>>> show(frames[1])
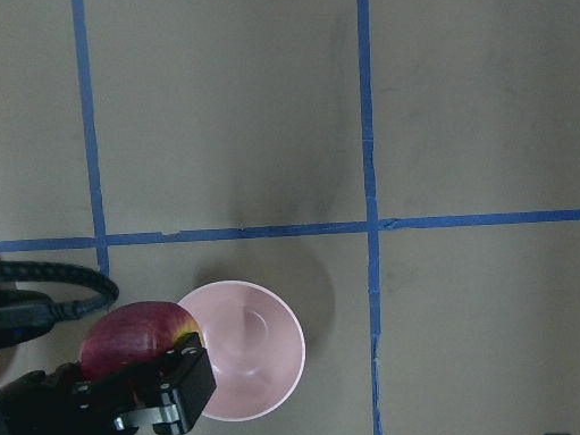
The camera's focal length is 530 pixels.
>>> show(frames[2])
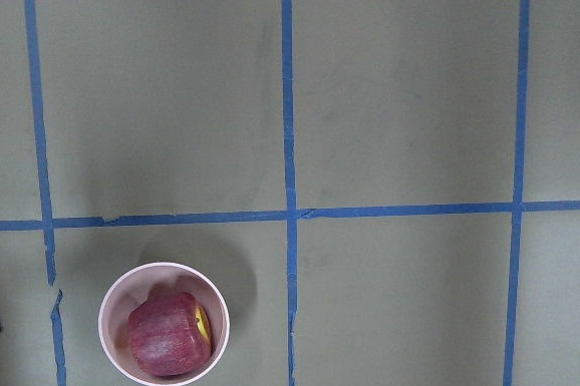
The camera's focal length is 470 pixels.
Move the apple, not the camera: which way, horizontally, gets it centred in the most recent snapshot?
right
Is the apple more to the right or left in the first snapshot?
left
